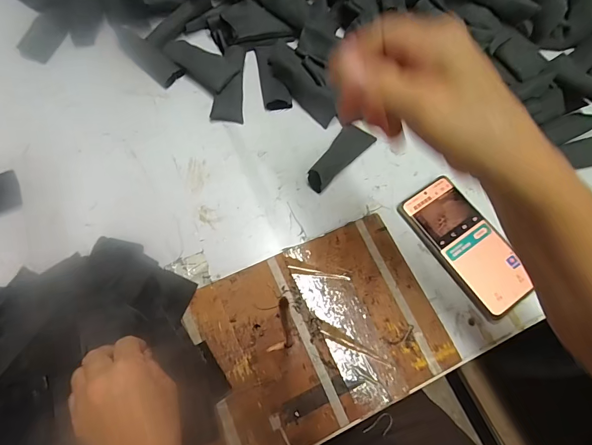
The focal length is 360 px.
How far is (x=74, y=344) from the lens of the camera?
0.338 metres

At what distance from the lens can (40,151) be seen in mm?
440

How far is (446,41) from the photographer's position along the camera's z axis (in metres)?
0.188

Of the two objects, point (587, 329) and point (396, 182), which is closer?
point (587, 329)

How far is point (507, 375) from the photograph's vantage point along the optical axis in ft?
2.746

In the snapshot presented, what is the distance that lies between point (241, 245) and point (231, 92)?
200mm

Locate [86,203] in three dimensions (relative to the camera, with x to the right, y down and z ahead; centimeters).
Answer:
(-24.1, -2.2, 41.5)

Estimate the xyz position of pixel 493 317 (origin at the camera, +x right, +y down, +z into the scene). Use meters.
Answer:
(0.210, 0.101, 0.384)

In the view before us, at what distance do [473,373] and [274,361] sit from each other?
29.86 inches

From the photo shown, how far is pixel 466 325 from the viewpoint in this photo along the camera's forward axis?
0.386 metres

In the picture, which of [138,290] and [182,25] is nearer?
[138,290]

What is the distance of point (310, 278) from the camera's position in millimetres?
388

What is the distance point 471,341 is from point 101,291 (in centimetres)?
38.5

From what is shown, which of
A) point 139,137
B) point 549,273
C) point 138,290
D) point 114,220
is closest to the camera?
point 549,273

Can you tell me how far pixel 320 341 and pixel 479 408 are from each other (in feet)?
2.565

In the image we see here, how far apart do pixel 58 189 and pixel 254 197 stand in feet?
0.746

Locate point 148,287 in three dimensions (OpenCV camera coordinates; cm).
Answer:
(-15.1, 6.6, 36.9)

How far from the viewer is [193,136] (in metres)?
0.457

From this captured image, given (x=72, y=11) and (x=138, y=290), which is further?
(x=72, y=11)

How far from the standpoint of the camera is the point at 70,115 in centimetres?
45.9

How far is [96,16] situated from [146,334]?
1.430 feet

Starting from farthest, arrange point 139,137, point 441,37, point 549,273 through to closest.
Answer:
point 139,137 → point 549,273 → point 441,37

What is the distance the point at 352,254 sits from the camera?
0.399 metres
